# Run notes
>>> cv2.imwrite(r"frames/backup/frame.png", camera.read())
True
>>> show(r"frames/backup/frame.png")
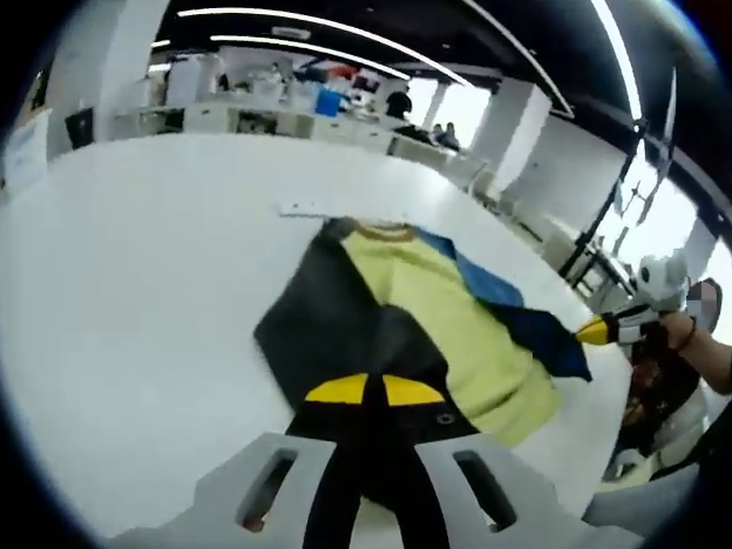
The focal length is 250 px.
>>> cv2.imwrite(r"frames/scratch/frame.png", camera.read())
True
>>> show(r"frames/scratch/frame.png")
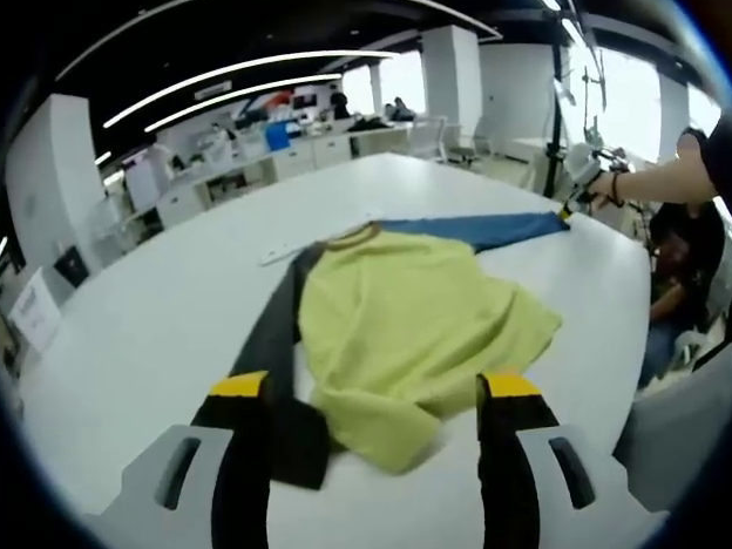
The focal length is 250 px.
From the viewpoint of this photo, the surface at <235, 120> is 453 centimetres away.
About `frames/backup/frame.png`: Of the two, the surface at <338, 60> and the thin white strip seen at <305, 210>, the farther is the surface at <338, 60>.
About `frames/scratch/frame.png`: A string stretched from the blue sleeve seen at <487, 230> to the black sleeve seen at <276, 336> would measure 41 centimetres.
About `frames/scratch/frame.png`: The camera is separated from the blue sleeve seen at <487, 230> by 44 centimetres.
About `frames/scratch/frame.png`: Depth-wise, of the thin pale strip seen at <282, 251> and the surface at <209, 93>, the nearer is the thin pale strip seen at <282, 251>.
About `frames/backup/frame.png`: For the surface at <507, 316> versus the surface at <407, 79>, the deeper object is the surface at <407, 79>.
